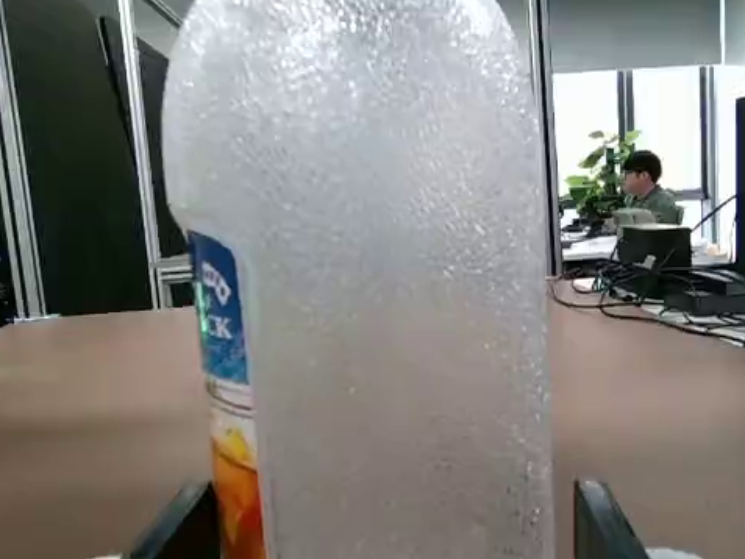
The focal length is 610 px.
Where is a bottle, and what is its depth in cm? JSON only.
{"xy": [355, 166], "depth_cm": 10.8}
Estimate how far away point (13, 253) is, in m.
1.219
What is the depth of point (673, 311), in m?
0.910
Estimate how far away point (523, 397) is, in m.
0.128
